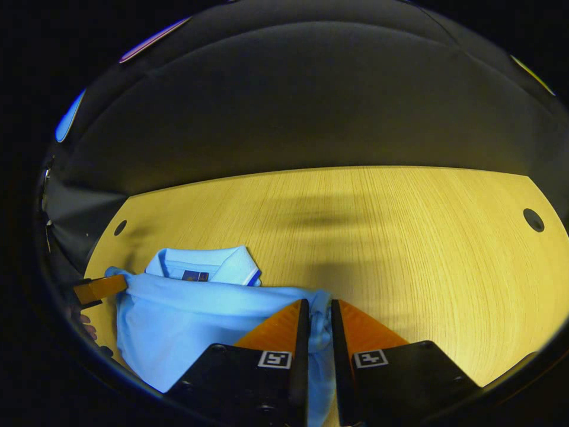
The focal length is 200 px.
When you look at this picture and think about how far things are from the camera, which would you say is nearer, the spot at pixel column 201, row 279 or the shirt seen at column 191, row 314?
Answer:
Measured from the camera, the closer of the spot at pixel column 201, row 279 and the shirt seen at column 191, row 314 is the shirt seen at column 191, row 314.
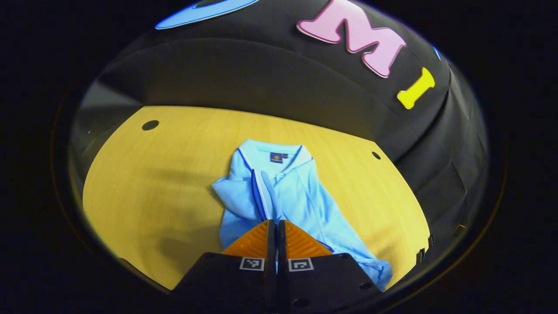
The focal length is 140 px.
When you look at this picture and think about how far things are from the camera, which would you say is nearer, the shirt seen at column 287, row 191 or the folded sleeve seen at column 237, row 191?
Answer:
Measured from the camera, the closer of the shirt seen at column 287, row 191 and the folded sleeve seen at column 237, row 191 is the folded sleeve.
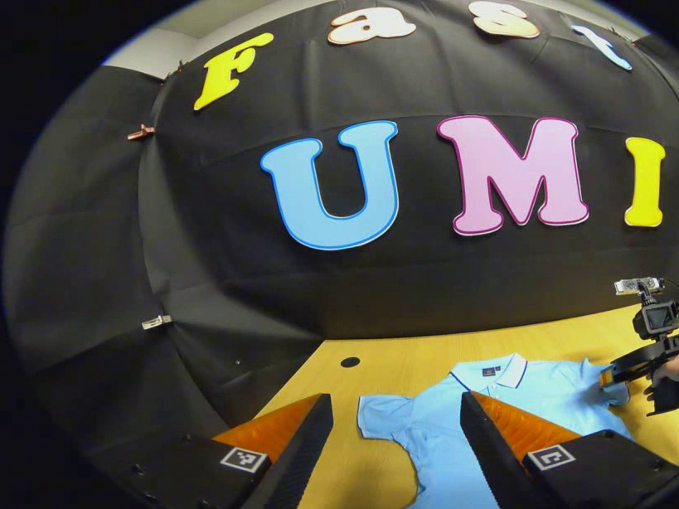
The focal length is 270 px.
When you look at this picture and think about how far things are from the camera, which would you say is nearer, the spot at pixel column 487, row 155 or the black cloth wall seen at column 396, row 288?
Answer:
Measured from the camera, the closer of the spot at pixel column 487, row 155 and the black cloth wall seen at column 396, row 288 is the spot at pixel column 487, row 155.
